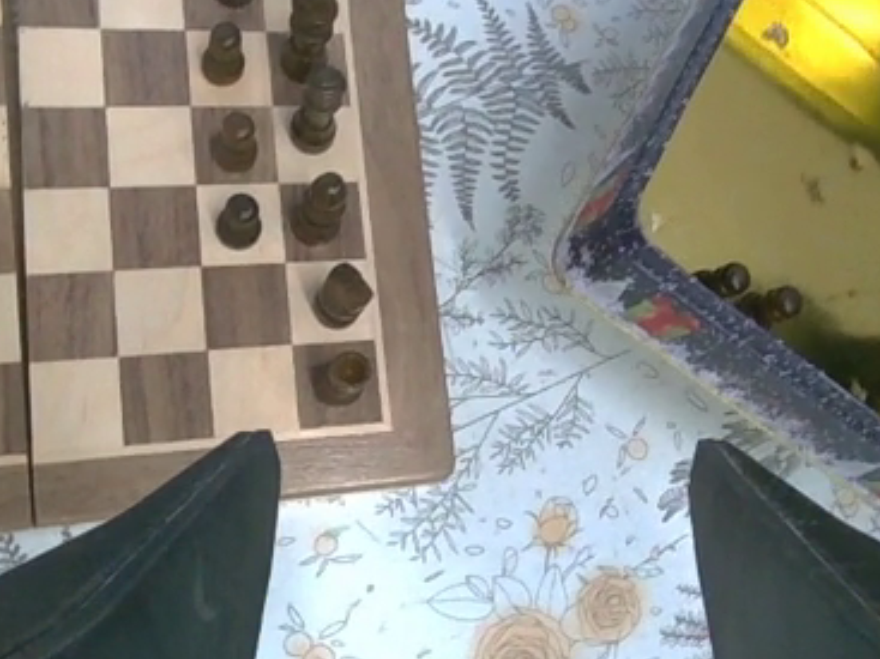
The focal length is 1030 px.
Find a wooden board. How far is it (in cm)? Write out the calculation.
Location: (178, 339)
Edges: (22, 141), (415, 122)
Apparent span = √((415 − 22)² + (141 − 122)²) = 393 px
True span ≈ 14.2 cm
Depth = focal length × true span ÷ apparent span = 1030 × 14.2 ÷ 393 = 37.2 cm
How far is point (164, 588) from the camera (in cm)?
9.6
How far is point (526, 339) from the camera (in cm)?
42.3
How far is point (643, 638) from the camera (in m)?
0.409
